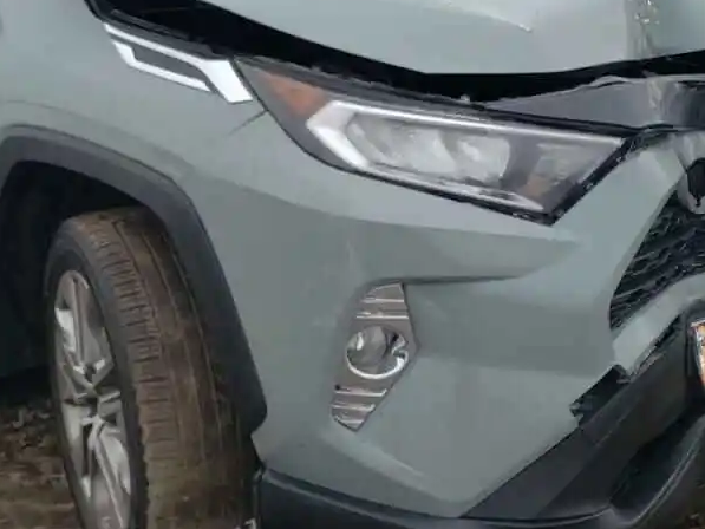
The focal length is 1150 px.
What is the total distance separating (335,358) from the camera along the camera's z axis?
1789 mm

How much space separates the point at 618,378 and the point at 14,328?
1347mm

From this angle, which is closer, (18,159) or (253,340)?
(253,340)

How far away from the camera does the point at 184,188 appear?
191cm

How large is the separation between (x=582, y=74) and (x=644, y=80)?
0.13 meters

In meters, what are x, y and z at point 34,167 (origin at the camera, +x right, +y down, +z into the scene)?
(-0.64, -0.20, 2.30)

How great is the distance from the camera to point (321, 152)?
1768 mm

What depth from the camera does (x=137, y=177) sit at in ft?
6.54

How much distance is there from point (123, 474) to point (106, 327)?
12.4 inches

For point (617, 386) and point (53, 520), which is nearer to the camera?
point (617, 386)

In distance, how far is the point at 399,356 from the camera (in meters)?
1.80

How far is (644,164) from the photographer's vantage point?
1.79 m

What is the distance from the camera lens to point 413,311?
1758mm

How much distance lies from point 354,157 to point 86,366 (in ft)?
2.70

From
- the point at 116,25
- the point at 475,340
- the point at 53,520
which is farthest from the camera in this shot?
the point at 53,520

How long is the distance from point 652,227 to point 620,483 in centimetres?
42

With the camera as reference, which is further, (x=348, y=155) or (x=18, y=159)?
(x=18, y=159)

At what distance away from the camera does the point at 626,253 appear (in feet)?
5.72

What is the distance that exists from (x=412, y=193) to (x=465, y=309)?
191mm

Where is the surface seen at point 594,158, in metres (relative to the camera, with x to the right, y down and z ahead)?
(0.37, -0.16, 1.78)

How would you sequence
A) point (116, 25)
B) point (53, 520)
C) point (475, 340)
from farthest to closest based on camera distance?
1. point (53, 520)
2. point (116, 25)
3. point (475, 340)

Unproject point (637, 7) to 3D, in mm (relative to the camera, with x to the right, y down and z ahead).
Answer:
(502, -453, 2026)

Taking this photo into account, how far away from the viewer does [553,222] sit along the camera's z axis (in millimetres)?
1732
